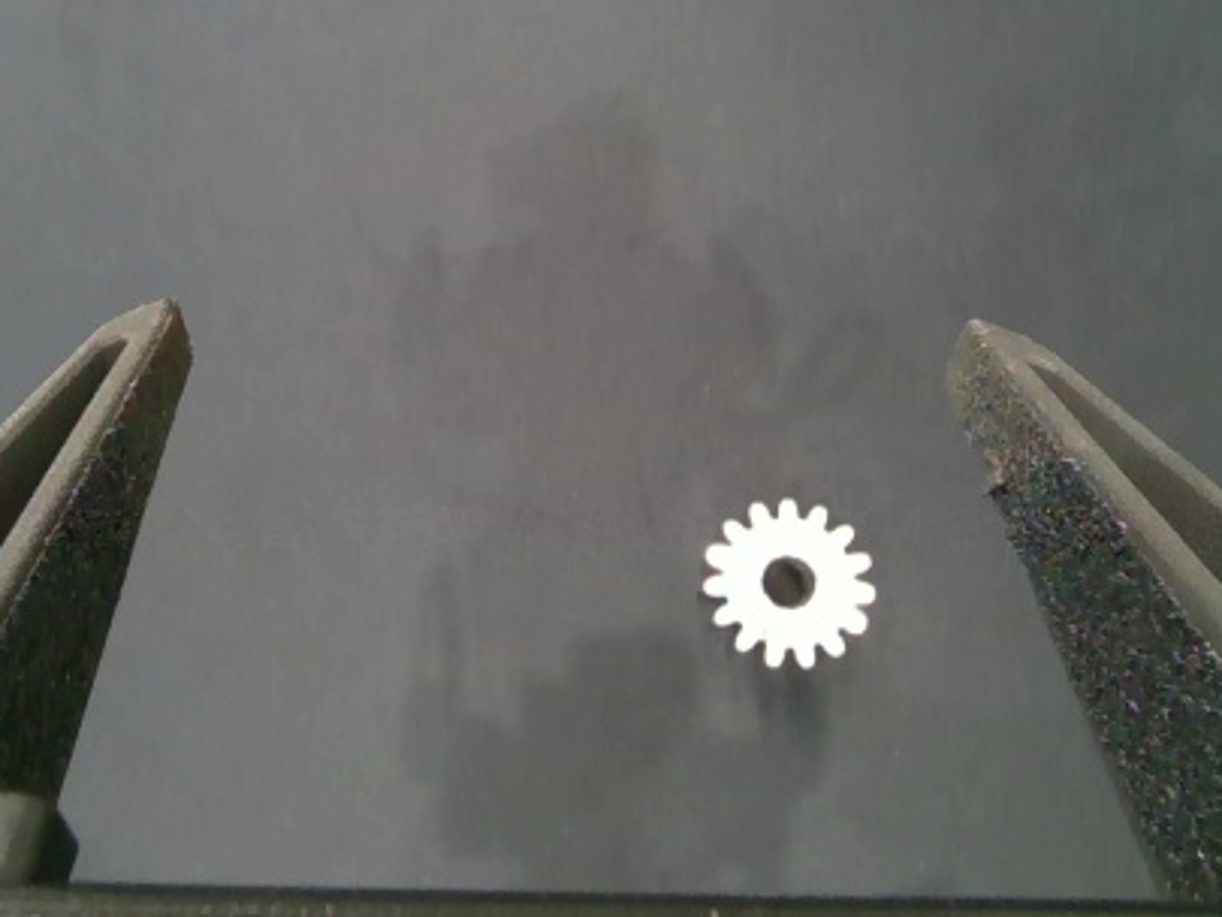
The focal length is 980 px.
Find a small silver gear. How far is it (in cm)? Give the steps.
Position in the image: (795, 589)
Edges: (725, 528), (843, 631)
Size in pixels = sqrt((843 - 725)^2 + (631 - 528)^2) = 157 px
Actual size: about 4.6 cm
Depth = focal length * actual size / size in pixels = 980 * 4.6 / 157 = 28.7 cm
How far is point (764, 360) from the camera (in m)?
0.349
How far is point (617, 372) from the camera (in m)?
0.355
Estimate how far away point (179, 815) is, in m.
0.336
